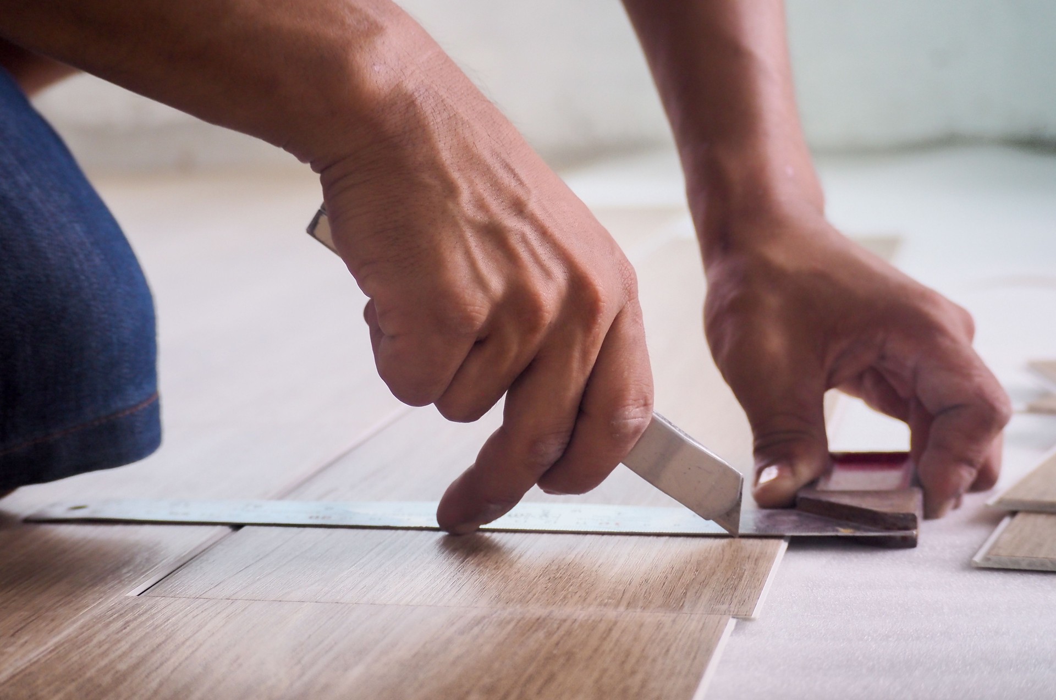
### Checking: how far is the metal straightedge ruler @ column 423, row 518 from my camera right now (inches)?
21.7 inches

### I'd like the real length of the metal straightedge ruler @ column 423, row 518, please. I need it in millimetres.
310 millimetres

